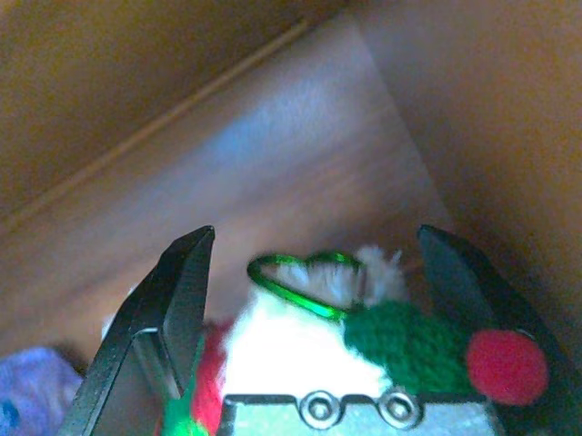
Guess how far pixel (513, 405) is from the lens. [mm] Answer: 68
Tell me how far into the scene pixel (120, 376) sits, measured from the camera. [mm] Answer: 66
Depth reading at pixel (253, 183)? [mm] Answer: 217
